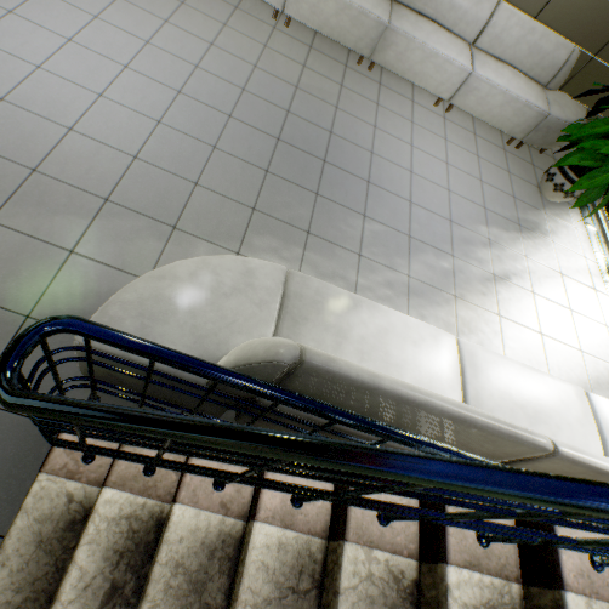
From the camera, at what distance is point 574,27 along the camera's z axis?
5214mm

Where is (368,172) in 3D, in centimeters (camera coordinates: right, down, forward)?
(64, -137, 407)

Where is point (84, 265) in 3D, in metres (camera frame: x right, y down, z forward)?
(-1.41, -0.25, 2.36)

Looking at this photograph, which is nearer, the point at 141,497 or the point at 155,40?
the point at 141,497

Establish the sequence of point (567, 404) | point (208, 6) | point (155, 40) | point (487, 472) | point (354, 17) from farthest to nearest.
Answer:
point (354, 17) → point (208, 6) → point (155, 40) → point (567, 404) → point (487, 472)

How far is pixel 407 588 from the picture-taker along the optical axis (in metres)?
1.42

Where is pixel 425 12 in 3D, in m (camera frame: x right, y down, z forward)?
(1.51, -3.72, 5.04)

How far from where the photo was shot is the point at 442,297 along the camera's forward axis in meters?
3.61

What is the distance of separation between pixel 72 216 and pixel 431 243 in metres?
3.15

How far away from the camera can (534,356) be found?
3749mm

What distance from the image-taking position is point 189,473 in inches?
58.8

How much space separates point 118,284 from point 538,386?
2.76 metres

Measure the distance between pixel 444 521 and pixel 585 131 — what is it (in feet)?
16.6

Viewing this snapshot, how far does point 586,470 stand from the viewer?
1.80 metres

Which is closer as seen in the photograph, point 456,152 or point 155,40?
point 155,40

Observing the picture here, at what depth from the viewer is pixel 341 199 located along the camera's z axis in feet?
12.1

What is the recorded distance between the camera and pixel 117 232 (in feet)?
8.42

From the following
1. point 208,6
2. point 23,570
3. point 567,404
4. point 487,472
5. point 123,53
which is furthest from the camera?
point 208,6

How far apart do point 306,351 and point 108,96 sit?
302cm

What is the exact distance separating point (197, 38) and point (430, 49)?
280cm

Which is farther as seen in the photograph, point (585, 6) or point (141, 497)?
point (585, 6)

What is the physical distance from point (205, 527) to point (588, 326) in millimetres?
4437

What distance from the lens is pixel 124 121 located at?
3.05m
